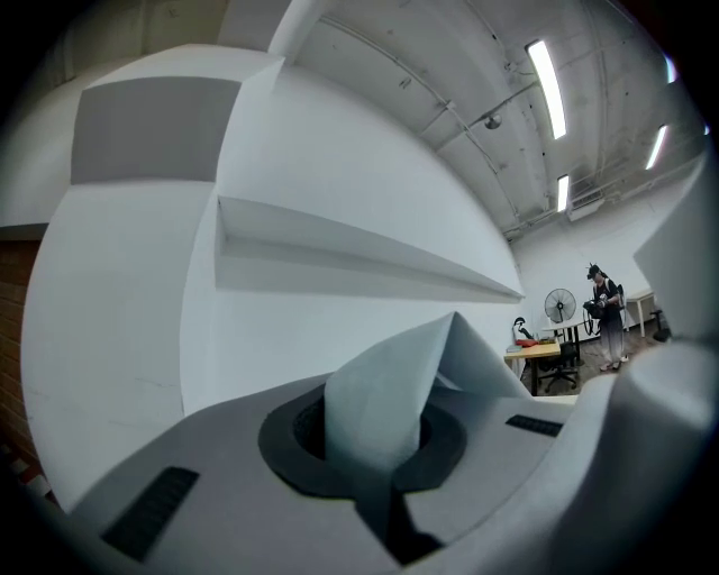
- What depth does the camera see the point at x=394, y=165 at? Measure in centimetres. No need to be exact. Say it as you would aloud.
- seventy-three centimetres
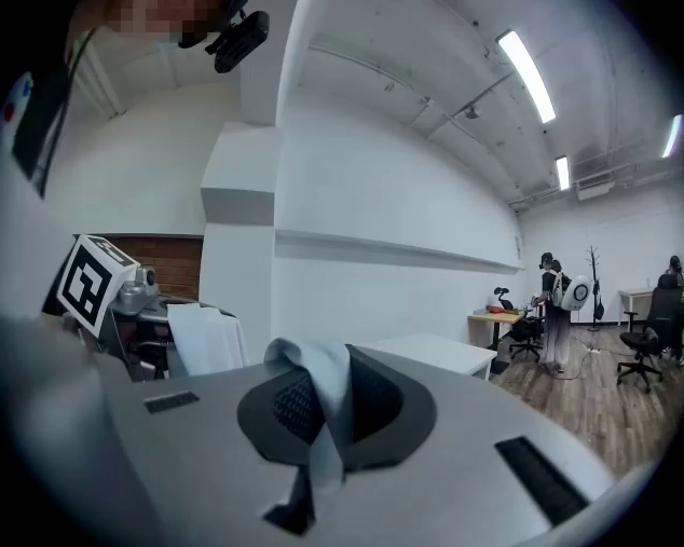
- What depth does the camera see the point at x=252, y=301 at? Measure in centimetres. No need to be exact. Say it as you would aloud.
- eighty-three centimetres
